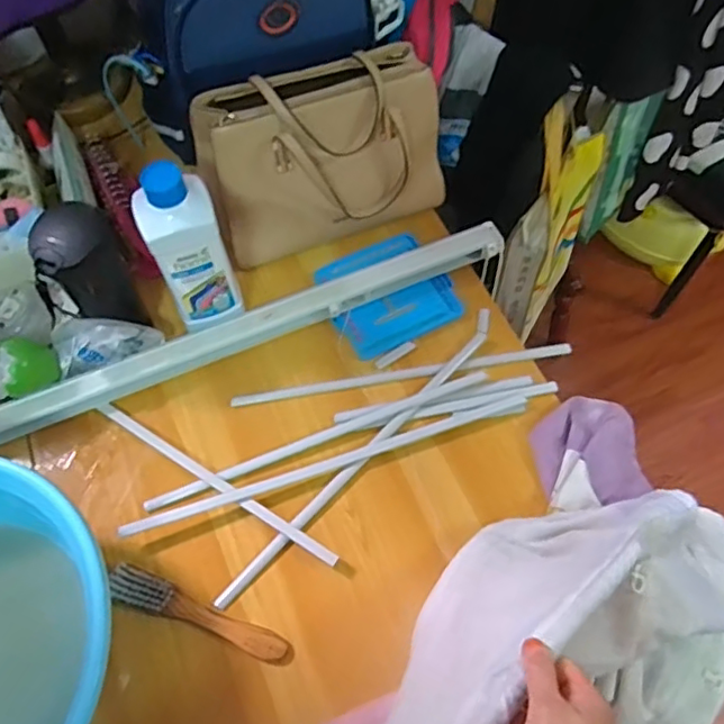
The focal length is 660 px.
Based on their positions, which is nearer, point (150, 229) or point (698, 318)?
point (150, 229)

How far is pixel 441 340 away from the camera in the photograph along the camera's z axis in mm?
814

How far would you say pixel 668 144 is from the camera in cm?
107.1

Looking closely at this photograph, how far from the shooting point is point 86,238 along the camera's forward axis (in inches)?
26.23

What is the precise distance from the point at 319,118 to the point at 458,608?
539 mm

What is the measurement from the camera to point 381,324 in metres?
0.818

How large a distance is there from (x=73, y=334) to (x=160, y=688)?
38.6 centimetres

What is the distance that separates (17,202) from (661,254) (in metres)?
1.396

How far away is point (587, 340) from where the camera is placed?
5.230 feet

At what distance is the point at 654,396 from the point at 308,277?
1.053m

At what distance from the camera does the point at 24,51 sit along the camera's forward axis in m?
1.048

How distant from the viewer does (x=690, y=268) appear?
4.637ft

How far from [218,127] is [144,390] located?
31.5 centimetres

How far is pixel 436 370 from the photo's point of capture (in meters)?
0.794

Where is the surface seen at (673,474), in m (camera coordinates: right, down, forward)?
(0.714, 0.259, 1.499)

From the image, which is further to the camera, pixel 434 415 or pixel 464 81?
pixel 464 81

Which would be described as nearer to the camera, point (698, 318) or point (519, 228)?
point (519, 228)

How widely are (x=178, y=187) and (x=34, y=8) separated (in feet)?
1.069

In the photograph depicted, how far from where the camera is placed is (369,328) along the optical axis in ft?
2.676

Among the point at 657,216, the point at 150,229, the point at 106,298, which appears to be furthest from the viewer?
the point at 657,216

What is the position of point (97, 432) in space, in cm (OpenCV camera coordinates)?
(-30.6, 8.1, 75.7)

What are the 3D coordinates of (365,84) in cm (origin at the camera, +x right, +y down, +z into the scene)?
(0.4, -31.5, 74.4)

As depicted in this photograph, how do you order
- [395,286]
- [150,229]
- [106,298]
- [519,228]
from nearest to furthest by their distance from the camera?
[150,229], [106,298], [395,286], [519,228]
